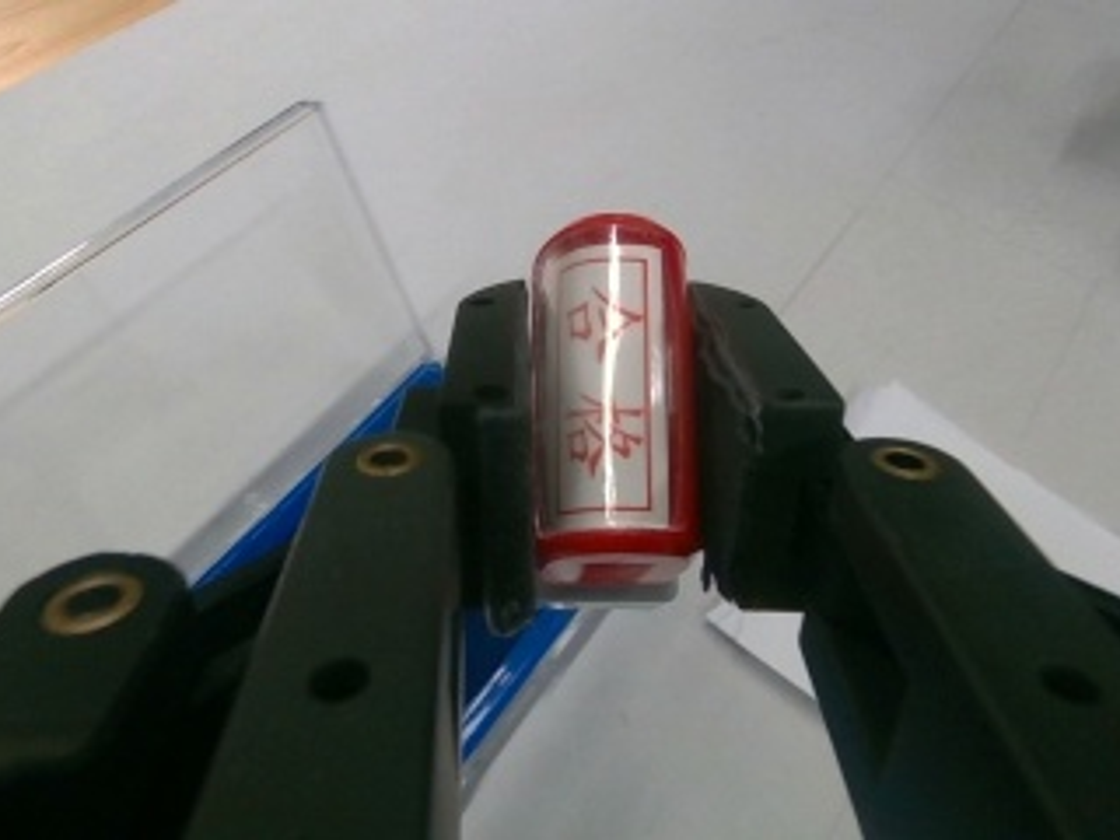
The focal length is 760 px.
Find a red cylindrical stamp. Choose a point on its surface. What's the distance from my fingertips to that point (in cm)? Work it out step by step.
Where the fingertips would meet: at (586, 387), depth ~ 10.8 cm
Red cylindrical stamp: at (610, 323), depth ~ 10.3 cm
Forward = object depth - fingertip depth = 10.3 - 10.8 = -0.5 cm
Right of the fingertips ~ 0.3 cm
Down from the fingertips ~ -0.8 cm
Distance = sqrt(forward**2 + right**2 + down**2) = sqrt((-0.5)**2 + 0.3**2 + (-0.8)**2) = 1.0 cm
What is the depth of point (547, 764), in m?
0.195
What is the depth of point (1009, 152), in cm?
33.9
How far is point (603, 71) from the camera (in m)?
0.338
